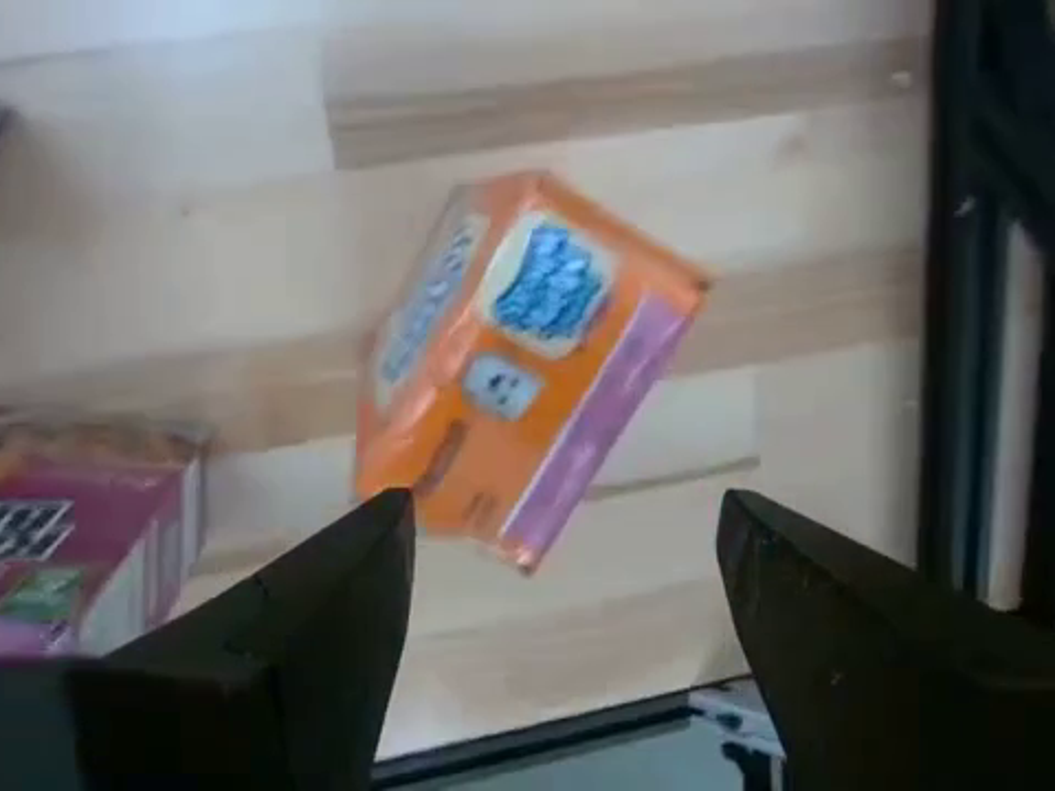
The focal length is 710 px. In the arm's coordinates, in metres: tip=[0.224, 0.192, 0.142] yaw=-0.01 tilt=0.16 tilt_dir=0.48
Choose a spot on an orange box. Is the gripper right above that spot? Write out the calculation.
Orange box: pixel (519, 352)
Where the gripper would land: (536, 456)
Offset right in the picture ≈ -0.003 m
Offset up in the picture ≈ 0.019 m
Picture right, in the arm's axes = (cos(yaw), sin(yaw)) = (cos(-0.01), sin(-0.01)) = (1.000, -0.010)
Picture up, in the arm's axes = (-sin(yaw), cos(yaw)) = (0.010, 1.000)
Move = offset right × picture right + offset up × picture up = -0.003 × (1.000, -0.010) + 0.019 × (0.010, 1.000) = (-0.003, 0.019) m
Target = tip + move = (0.224, 0.192) + (-0.003, 0.019) = (0.221, 0.211) m
Length of the move = √((-0.003)² + 0.019²) = 0.019 m
Lined up (within 0.02 m)? 0.019 < 0.02, so yes
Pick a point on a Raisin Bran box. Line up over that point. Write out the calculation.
Raisin Bran box: pixel (9, 546)
Where the gripper would land: (536, 456)
Offset right in the picture ≈ -0.116 m
Offset up in the picture ≈ -0.030 m
Picture right, in the arm's axes = (cos(yaw), sin(yaw)) = (cos(-0.01), sin(-0.01)) = (1.000, -0.010)
Picture up, in the arm's axes = (-sin(yaw), cos(yaw)) = (0.010, 1.000)
Move = offset right × picture right + offset up × picture up = -0.116 × (1.000, -0.010) + (-0.030) × (0.010, 1.000) = (-0.116, -0.029) m
Target = tip + move = (0.224, 0.192) + (-0.116, -0.029) = (0.108, 0.163) m
Length of the move = √((-0.116)² + (-0.029)²) = 0.120 m
Lined up before moving (within 0.02 m)? 0.120 ≥ 0.02, so no
